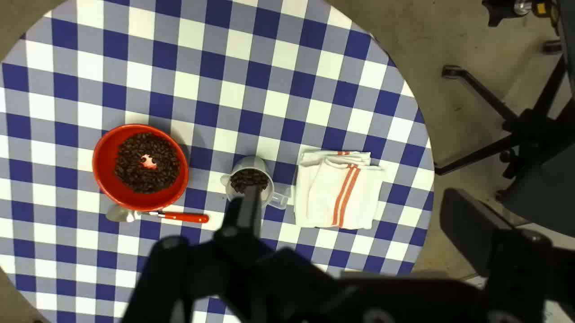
The folded white dish towel is roughly one hundred seventy-one millimetres across.
Looking through the camera, the red-handled spoon is about six hundred fifty-nine millimetres away.
